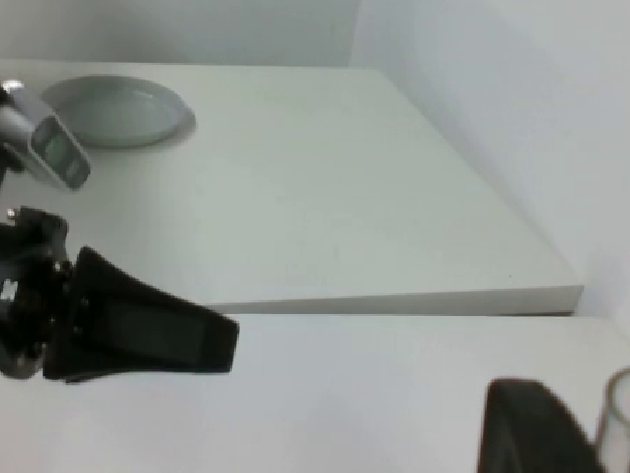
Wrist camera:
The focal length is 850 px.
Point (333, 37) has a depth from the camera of 1.754 meters.
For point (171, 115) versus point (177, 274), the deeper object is point (171, 115).
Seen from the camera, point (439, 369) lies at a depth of 0.800 meters.
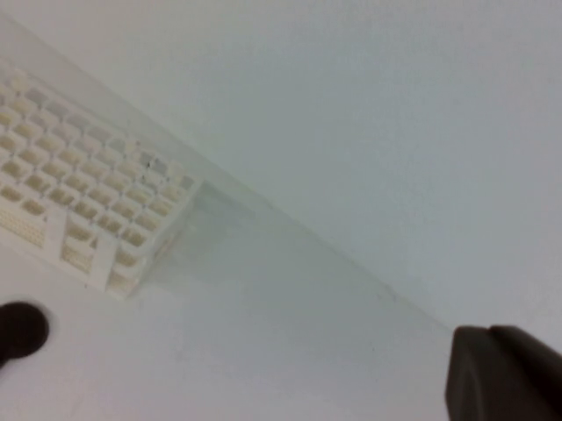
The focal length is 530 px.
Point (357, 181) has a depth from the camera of 0.547 meters.
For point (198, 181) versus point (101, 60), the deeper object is point (101, 60).
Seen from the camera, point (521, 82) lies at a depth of 0.429 meters.
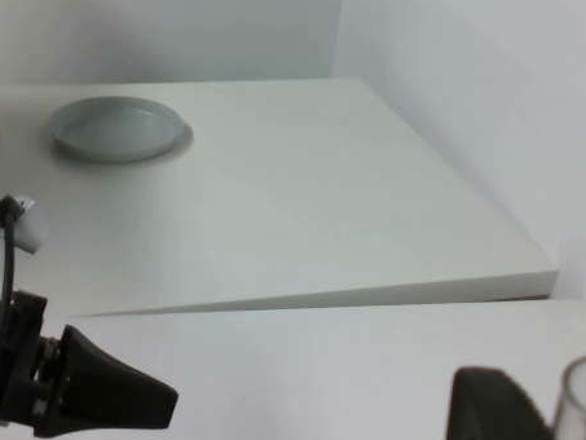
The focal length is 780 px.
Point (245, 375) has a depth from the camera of 0.742 meters.
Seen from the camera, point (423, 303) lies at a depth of 0.922 meters.
